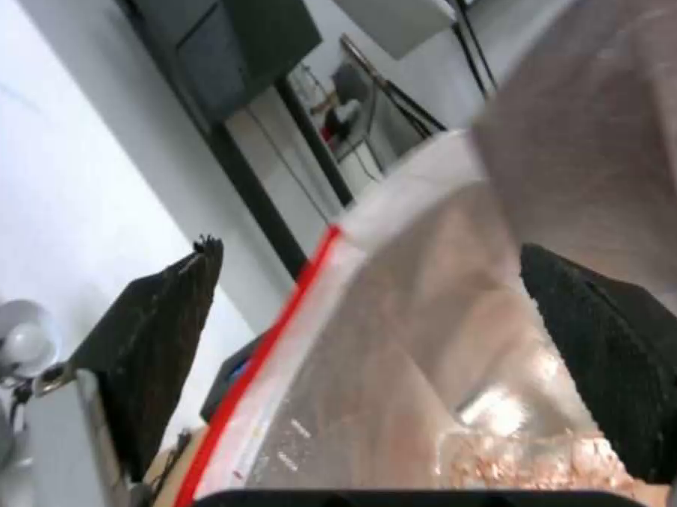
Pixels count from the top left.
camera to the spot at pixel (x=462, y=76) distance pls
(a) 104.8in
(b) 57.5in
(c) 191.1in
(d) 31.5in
a
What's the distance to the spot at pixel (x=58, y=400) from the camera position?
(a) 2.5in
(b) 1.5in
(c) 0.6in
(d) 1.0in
a
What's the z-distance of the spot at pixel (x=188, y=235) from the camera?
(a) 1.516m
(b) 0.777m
b
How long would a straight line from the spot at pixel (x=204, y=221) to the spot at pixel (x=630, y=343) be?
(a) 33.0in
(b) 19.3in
a
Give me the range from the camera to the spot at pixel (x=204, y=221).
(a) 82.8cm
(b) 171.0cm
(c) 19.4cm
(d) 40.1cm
a
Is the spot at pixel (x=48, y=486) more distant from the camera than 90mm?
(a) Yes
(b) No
b
